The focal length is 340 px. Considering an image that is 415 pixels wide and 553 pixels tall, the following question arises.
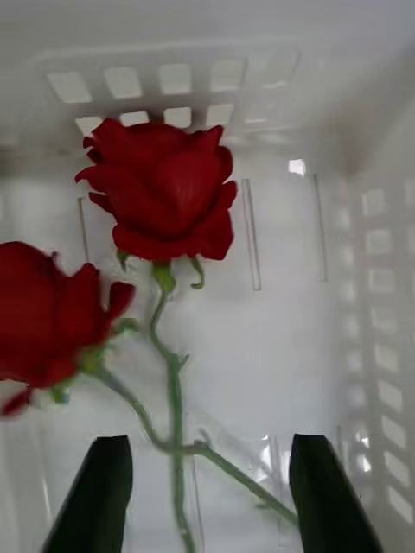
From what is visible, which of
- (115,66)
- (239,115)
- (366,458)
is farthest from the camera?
(366,458)

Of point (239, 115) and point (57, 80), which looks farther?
point (239, 115)

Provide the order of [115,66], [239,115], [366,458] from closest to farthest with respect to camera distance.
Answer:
1. [115,66]
2. [239,115]
3. [366,458]

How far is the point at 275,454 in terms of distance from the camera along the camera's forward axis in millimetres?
239

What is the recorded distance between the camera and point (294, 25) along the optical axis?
13.3cm

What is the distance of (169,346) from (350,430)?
5.62 inches

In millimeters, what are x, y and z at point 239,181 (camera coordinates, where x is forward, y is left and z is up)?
(234, -25, 67)

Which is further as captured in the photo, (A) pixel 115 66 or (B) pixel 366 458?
(B) pixel 366 458

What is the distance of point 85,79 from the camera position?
0.494 feet

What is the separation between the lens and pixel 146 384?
0.23 m

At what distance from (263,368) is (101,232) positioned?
144 millimetres

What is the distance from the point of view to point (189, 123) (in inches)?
8.01

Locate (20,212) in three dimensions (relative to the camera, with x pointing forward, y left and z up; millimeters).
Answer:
(225, 122, 43)

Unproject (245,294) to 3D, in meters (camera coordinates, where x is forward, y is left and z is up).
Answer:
(0.238, -0.030, -0.012)

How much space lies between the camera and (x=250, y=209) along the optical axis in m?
0.24

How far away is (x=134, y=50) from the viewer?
0.449 feet

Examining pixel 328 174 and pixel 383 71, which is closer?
pixel 383 71

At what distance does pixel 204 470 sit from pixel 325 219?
0.20 meters

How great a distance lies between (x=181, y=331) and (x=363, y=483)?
17.2cm

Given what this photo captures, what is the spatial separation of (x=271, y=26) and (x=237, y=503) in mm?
279

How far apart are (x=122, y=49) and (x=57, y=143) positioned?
9.2 centimetres

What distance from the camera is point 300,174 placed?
236 millimetres

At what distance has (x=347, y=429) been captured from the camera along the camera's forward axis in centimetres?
24.1
